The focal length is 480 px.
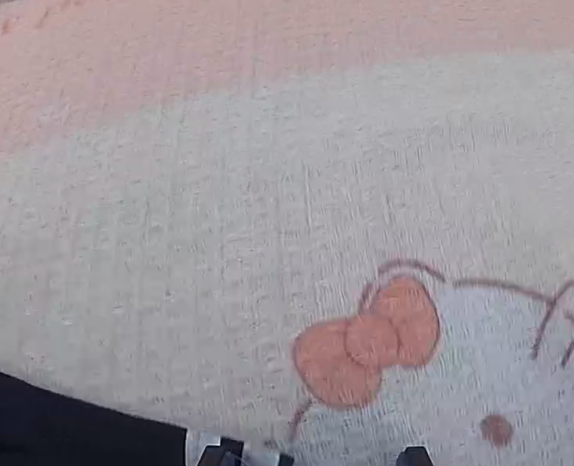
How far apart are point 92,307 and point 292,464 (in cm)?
8.2

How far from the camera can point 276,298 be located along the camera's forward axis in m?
0.136

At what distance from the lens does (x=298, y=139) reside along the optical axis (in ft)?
0.536

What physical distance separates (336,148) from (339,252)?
39 mm

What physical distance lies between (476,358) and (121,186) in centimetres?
13.2

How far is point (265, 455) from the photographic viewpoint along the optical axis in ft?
0.376

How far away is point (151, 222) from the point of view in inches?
6.25

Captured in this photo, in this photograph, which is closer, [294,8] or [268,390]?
[268,390]

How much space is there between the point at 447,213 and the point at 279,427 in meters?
0.078

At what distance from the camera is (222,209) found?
0.155 m

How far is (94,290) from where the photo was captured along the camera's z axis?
151 millimetres

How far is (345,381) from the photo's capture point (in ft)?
0.397

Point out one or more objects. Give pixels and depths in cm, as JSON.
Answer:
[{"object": "pink-and-cream cat-print sheet", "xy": [393, 155], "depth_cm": 15.3}]

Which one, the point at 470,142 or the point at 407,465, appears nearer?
the point at 407,465

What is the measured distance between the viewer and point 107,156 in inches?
7.07

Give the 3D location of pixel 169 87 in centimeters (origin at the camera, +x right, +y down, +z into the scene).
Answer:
(-4.8, -6.2, 19.1)

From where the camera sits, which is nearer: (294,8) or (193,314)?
(193,314)

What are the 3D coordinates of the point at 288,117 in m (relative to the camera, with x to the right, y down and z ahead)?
(0.000, -0.041, 0.169)
